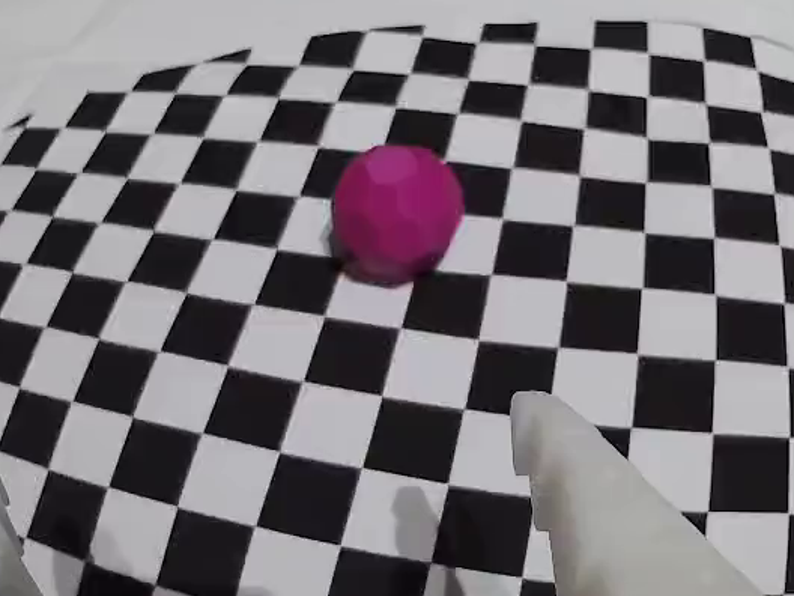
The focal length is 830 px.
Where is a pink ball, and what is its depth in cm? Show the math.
Pixel: (399, 197)
Edges: (397, 146), (397, 282)
Size in pixels = 282 - 146 = 136 px
Actual size ≈ 3.5 cm
Depth = focal length × actual size / size in pixels = 830 × 3.5 / 136 = 21.4 cm
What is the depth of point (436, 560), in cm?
17.0
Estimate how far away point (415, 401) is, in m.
0.196
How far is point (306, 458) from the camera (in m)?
0.187
